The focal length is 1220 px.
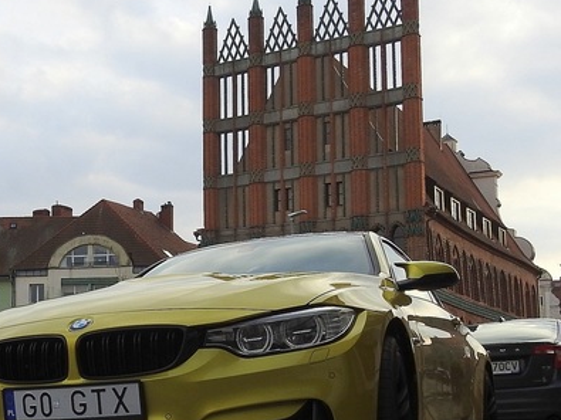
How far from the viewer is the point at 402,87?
64928mm

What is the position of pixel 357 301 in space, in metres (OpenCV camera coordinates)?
(0.31, 0.37, 4.93)

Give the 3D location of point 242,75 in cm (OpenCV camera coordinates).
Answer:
(-219, -764, 6955)

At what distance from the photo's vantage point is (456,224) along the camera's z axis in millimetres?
71443

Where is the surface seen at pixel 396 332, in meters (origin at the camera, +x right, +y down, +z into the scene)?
(0.50, 0.53, 5.24)

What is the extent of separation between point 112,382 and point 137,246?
222 ft

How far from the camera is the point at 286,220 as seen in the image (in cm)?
6680

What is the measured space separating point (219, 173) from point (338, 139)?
7.54 meters

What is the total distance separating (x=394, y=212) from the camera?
2544 inches

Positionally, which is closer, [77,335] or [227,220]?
[77,335]

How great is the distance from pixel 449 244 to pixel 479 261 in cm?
915

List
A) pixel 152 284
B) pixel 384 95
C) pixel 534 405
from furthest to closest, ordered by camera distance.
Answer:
pixel 384 95 → pixel 534 405 → pixel 152 284

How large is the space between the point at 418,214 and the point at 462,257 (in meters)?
10.8

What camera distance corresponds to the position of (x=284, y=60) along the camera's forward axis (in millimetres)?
68207

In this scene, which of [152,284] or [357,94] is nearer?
[152,284]

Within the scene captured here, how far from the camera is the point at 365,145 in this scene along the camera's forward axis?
6510 cm

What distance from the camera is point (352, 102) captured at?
65.4 metres

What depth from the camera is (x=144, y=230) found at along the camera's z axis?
7531cm

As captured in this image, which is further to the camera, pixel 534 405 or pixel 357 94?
pixel 357 94

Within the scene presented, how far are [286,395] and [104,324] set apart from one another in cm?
78

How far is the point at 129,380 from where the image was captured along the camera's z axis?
14.8 ft

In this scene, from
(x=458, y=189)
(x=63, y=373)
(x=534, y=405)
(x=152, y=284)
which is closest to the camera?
(x=63, y=373)

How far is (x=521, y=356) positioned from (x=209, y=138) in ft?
193
